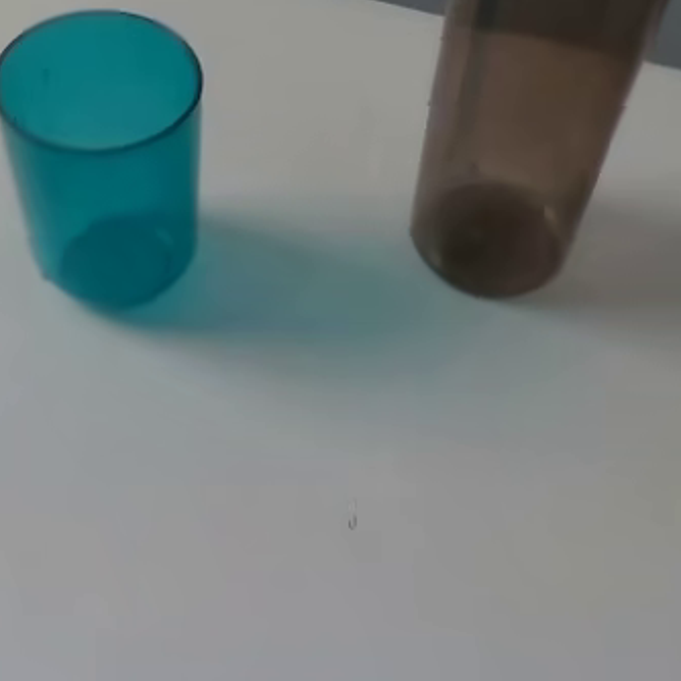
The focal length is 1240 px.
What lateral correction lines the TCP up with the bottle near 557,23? Maybe 10.1cm right.
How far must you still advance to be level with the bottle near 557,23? 24.7cm or so.
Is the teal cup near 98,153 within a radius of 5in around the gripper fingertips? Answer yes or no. No.
